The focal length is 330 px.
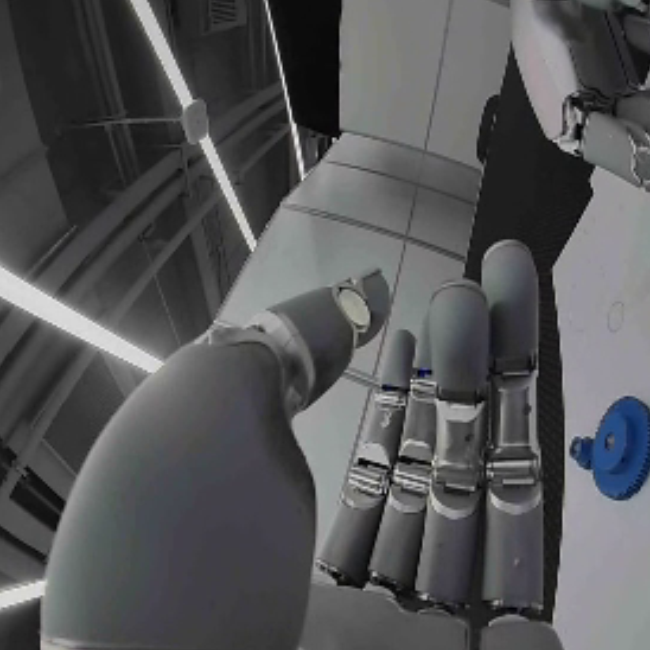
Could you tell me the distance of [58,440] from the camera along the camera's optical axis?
1802 mm

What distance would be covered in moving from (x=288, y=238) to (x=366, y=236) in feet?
1.392

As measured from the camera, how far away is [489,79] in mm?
1313

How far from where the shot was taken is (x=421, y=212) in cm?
190.8

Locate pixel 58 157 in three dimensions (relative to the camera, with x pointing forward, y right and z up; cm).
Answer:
(172.0, -180.6, 103.1)

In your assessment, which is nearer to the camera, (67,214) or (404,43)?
(404,43)

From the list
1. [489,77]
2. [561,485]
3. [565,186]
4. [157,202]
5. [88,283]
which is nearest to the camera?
[561,485]

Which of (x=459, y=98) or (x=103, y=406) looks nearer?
(x=459, y=98)

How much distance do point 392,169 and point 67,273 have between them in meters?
2.099

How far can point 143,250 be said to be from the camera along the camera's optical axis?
2.274m

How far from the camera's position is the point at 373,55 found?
1531mm

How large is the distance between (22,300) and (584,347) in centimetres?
157.8

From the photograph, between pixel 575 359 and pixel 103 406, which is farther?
pixel 103 406

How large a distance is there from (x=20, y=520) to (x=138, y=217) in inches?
76.51

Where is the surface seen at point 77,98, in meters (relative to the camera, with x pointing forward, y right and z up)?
(1.785, -1.743, 1.427)

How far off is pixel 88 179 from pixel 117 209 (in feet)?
1.943

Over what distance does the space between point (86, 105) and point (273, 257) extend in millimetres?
1856

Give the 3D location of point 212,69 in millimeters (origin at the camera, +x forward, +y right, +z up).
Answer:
(2840, -1065, 2092)

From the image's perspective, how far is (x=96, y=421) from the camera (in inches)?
83.58

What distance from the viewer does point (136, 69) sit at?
7.085ft

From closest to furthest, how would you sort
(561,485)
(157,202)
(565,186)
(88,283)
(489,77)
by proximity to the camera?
(561,485) → (565,186) → (489,77) → (88,283) → (157,202)

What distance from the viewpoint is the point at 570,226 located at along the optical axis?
0.951ft

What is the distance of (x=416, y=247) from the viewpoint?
173.0 centimetres
